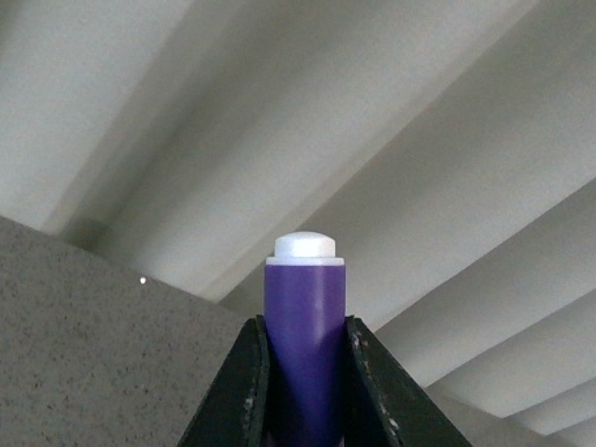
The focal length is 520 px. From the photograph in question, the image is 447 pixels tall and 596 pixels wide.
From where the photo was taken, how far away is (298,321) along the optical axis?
0.295ft

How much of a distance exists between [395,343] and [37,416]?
15.04 inches

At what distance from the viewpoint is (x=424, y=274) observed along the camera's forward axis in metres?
0.445

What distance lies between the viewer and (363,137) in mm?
332

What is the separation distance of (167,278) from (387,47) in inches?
9.47

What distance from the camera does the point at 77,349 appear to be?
1.024 ft

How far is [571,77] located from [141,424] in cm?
35.9

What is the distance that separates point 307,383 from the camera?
0.088 metres

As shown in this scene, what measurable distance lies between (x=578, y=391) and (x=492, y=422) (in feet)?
0.391

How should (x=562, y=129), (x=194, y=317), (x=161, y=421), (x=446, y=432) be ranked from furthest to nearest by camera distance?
(x=194, y=317) > (x=562, y=129) > (x=161, y=421) > (x=446, y=432)

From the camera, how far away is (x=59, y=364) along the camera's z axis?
0.974ft

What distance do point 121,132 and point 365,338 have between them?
0.268m

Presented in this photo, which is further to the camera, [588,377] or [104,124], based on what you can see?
[588,377]

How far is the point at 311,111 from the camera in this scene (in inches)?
13.04

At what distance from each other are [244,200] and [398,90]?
0.127 m

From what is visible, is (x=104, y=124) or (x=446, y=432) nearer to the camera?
(x=446, y=432)

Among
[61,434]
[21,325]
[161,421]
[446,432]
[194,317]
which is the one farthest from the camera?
[194,317]

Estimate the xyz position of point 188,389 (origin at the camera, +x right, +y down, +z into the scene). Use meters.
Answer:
(-0.076, 0.115, 0.355)

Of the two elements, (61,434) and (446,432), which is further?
(61,434)

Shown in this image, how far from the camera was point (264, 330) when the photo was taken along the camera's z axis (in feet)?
0.302

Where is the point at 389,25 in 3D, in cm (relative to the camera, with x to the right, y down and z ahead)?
(5.1, -11.2, 30.1)

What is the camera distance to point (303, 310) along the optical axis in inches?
3.55

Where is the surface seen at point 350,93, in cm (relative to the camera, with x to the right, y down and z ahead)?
(3.1, -7.9, 31.9)
